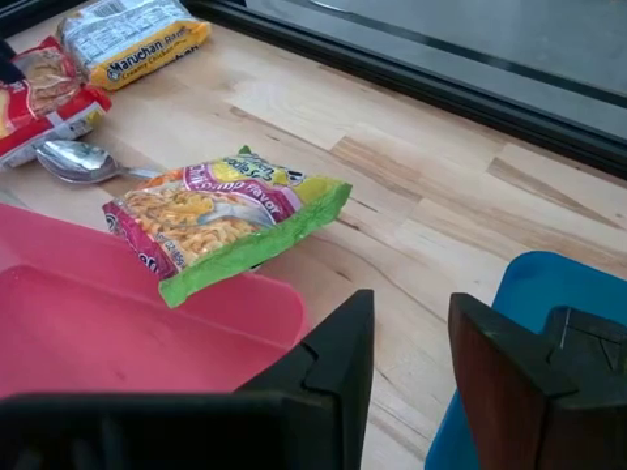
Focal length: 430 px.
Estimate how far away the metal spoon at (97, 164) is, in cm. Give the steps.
True size ≈ 2.9 cm
Edge pixels: (97, 146), (97, 182)
Size in pixels = 182 - 146 = 36 px
Distance from the camera = focal length * true size / size in pixels = 430 * 2.9 / 36 = 34.6 cm
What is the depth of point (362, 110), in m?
0.378
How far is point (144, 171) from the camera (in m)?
0.346
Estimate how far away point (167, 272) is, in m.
0.197
